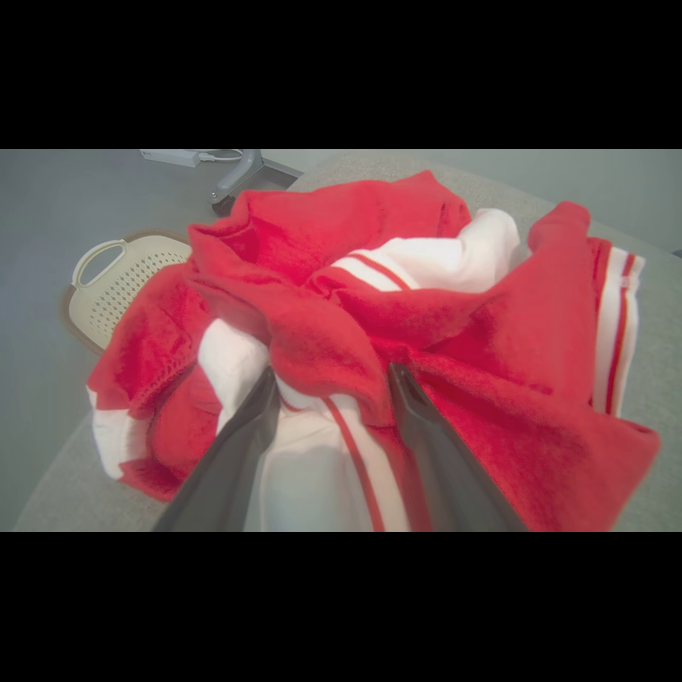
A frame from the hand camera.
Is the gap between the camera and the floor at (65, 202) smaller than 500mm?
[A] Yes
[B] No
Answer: [B]
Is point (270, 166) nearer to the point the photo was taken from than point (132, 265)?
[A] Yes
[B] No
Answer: [B]
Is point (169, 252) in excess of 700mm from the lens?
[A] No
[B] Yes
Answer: [A]
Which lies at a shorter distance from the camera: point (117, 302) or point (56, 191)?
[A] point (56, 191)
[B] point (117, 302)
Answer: [B]
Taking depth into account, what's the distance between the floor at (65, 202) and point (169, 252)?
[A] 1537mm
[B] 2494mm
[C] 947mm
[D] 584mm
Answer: [D]
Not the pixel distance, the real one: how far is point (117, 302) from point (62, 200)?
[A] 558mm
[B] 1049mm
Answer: [A]
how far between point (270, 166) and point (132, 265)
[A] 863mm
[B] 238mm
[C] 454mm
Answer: [C]
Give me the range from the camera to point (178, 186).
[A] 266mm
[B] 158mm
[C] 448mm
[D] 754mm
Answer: [D]
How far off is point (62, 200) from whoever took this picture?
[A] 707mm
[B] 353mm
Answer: [A]
